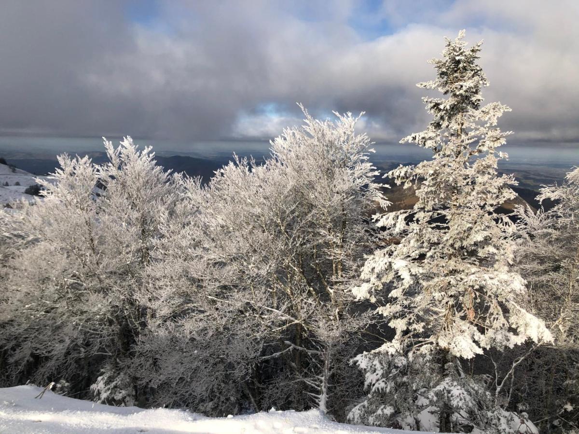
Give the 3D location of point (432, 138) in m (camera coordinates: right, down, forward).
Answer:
(3.63, -2.00, 7.27)

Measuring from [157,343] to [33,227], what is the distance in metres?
7.13

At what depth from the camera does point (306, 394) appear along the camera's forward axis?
40.0ft

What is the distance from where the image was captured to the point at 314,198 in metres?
10.4

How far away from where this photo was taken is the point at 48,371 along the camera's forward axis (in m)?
13.3

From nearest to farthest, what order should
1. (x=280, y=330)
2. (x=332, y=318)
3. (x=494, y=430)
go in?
(x=494, y=430), (x=332, y=318), (x=280, y=330)

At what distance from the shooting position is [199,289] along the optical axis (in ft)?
36.2

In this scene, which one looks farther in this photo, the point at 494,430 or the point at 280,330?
the point at 280,330

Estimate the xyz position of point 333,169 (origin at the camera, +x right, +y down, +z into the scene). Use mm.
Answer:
(1629, -1773, 10695)

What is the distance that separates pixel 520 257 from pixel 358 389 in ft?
32.4

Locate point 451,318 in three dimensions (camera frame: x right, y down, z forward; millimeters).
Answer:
(4135, 2599, 7301)

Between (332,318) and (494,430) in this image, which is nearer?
(494,430)

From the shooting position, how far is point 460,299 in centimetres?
730

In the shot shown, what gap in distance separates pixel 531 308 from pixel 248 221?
12.3 metres

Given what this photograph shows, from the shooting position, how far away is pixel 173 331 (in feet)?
35.3

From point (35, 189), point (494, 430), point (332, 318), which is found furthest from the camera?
point (35, 189)

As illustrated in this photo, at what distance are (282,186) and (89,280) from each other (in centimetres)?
911

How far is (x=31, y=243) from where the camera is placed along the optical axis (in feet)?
47.6

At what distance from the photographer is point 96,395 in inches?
463

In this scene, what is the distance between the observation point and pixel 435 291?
726 centimetres

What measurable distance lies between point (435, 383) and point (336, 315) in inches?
161

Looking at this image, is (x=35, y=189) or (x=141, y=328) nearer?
(x=141, y=328)

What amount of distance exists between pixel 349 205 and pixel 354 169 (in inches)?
52.7
